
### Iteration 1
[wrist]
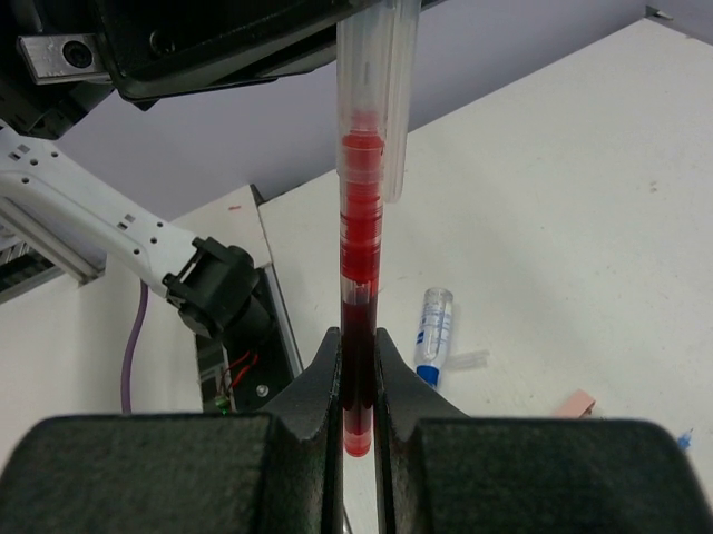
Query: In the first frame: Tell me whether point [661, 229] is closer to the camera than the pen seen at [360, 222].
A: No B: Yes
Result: A

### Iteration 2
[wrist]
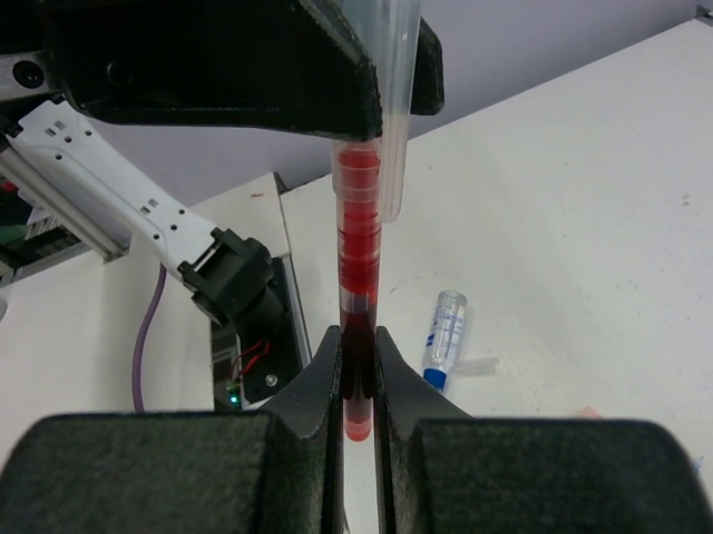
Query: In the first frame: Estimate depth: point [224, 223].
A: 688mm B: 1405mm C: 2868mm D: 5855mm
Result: A
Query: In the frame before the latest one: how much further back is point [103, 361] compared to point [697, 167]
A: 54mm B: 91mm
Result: B

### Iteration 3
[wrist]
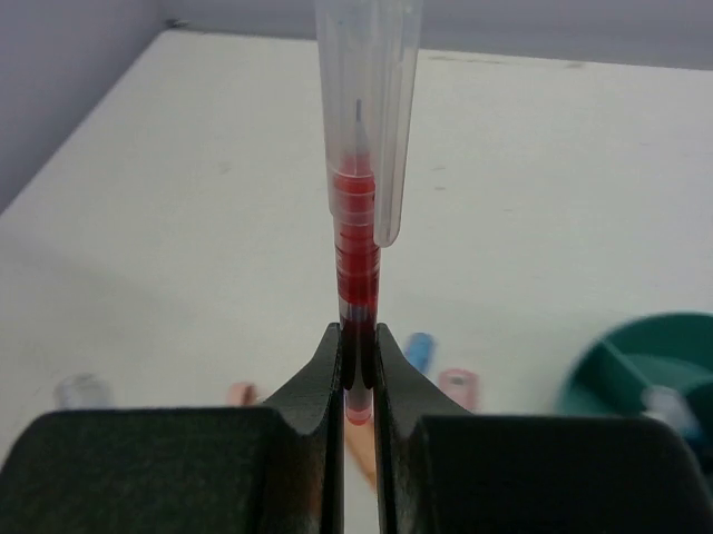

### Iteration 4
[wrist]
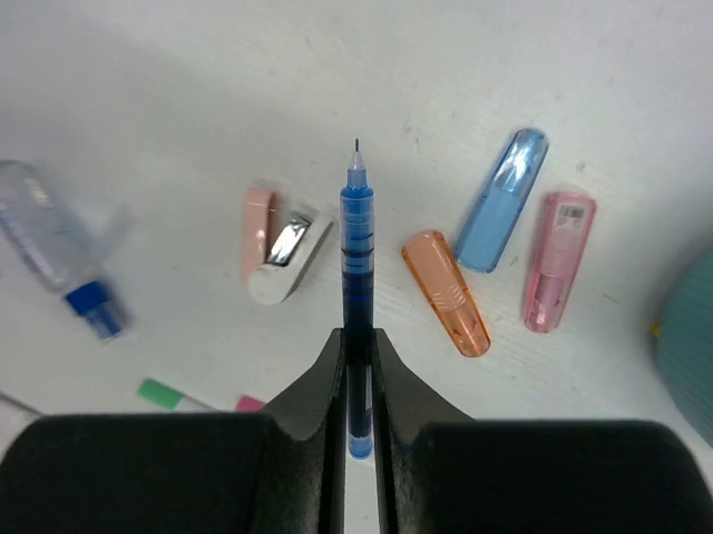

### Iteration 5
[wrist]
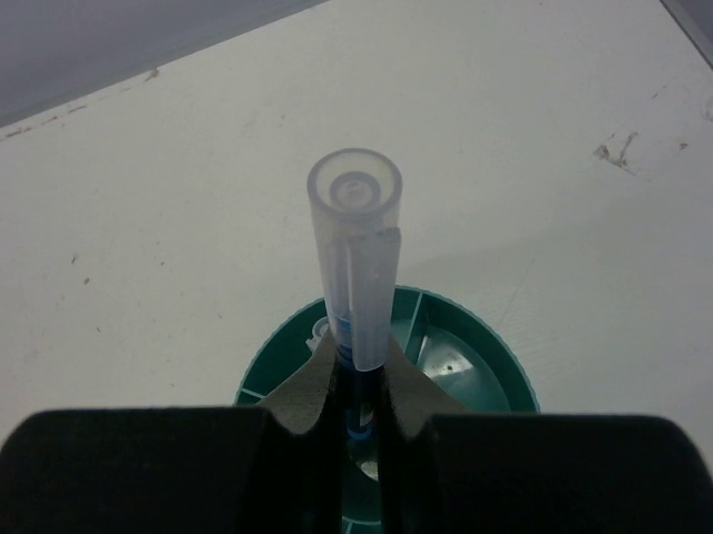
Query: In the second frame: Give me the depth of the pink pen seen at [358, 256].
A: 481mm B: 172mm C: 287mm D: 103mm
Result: D
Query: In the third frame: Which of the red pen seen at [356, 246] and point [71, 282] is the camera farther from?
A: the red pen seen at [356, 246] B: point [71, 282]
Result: B
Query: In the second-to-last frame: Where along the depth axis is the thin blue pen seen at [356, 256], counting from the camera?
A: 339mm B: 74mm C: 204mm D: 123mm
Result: D
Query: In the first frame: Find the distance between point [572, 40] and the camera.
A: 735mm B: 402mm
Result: A
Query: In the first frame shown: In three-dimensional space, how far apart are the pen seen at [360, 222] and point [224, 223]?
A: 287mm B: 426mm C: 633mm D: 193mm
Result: C
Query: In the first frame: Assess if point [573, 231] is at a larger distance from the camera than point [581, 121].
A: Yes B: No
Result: B
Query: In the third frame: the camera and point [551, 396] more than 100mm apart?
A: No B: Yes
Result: B
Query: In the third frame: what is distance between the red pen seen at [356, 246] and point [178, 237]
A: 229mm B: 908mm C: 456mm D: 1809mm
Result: C
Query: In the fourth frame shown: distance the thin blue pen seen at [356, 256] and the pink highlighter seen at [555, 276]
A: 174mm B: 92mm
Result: A
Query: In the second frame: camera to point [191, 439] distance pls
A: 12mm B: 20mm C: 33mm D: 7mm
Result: C
